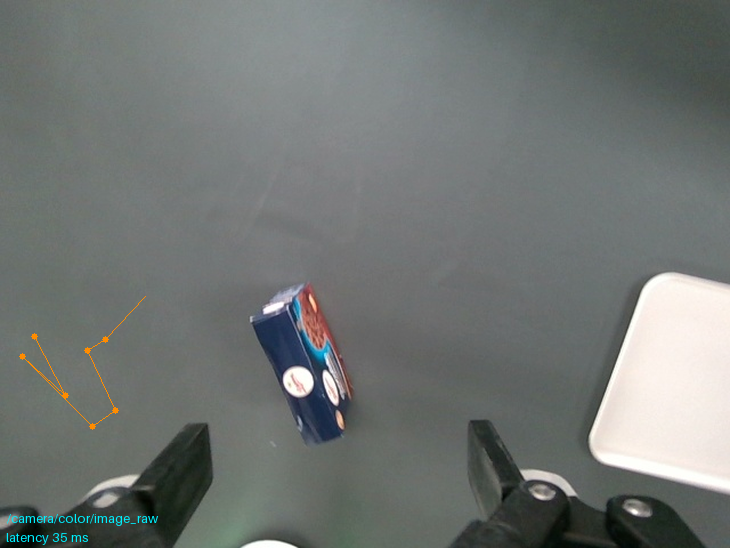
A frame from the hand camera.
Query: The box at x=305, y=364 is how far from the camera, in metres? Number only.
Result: 0.451
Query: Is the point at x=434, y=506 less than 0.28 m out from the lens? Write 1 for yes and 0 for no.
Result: 0
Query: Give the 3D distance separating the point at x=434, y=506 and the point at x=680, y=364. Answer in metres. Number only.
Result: 0.379
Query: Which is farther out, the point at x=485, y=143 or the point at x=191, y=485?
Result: point at x=485, y=143
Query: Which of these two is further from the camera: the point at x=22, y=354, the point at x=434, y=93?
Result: point at x=22, y=354
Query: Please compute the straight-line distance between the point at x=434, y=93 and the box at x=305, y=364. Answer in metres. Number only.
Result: 0.336
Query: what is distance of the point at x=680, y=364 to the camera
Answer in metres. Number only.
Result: 0.572
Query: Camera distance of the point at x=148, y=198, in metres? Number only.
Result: 0.540
